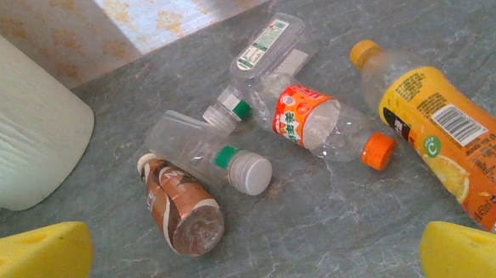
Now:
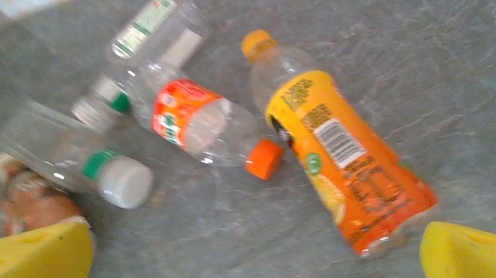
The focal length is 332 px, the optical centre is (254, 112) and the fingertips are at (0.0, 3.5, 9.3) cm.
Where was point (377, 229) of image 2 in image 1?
out of view
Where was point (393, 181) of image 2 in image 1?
out of view
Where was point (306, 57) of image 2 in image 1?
[416, 57]
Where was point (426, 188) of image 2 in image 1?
out of view
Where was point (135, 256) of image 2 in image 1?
[257, 239]
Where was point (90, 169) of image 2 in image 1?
[220, 160]
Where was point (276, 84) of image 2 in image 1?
[388, 81]
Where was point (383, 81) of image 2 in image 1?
[495, 79]
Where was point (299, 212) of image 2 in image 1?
[415, 201]
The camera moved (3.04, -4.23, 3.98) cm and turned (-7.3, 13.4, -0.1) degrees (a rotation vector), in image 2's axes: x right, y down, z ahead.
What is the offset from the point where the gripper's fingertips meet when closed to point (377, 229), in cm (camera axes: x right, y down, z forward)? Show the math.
Match in image 1: out of view, so can't triangulate
Estimated depth: about 18.7 cm
Right of the camera = (x - centre x) * depth / focal length = (377 - 254) * 18.7 / 332 = 6.9 cm
Down from the camera = (y - centre y) * depth / focal length = (229 - 112) * 18.7 / 332 = 6.6 cm
From the fingertips = (right, down, depth) - fingertips = (6.9, 6.6, 18.7) - (0.0, 3.5, 9.3) = (6.9, 3.1, 9.4) cm
Would the fingertips close on that exact spot? no
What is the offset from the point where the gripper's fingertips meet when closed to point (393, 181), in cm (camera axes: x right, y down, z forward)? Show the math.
Match in image 1: out of view, so can't triangulate
Estimated depth: about 19.5 cm
Right of the camera = (x - centre x) * depth / focal length = (393 - 254) * 19.5 / 332 = 8.2 cm
Down from the camera = (y - centre y) * depth / focal length = (181 - 112) * 19.5 / 332 = 4.1 cm
From the fingertips = (right, down, depth) - fingertips = (8.2, 4.1, 19.5) - (0.0, 3.5, 9.3) = (8.2, 0.6, 10.2) cm
Would the fingertips close on that exact spot? no
